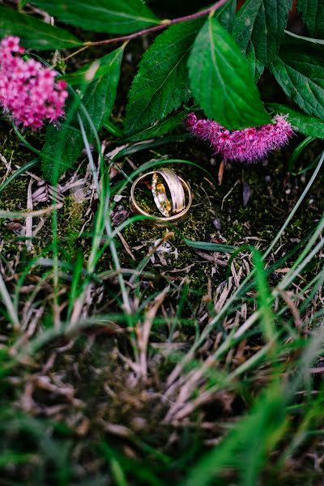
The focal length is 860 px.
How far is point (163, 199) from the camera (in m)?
0.305
